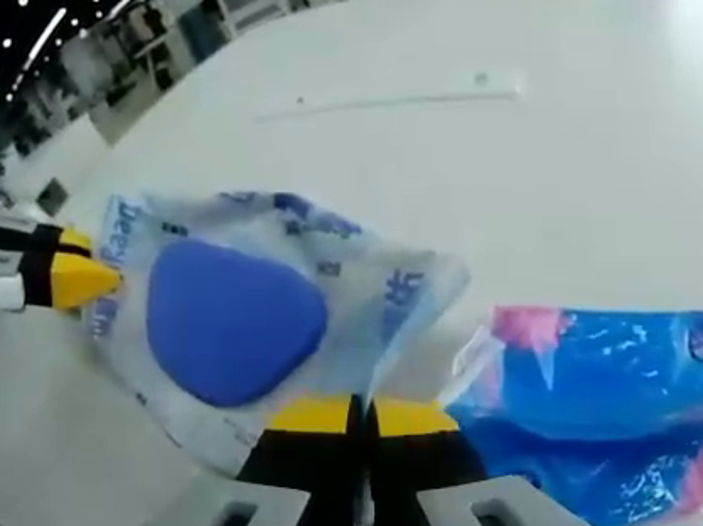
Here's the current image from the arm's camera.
The image puts the packet at (253, 322) at a depth of 16 centimeters.
From the viewpoint of this photo, pixel (595, 359) is 12 centimeters away.
The distance from the camera to pixel (231, 162) comes out to 34 centimeters.
The distance between the lens and pixel (238, 61) is 63 centimeters.
The image puts pixel (609, 125) at a depth of 20 centimeters.
Along the optical axis, pixel (423, 107) is offset behind pixel (397, 311) by 16 centimeters.
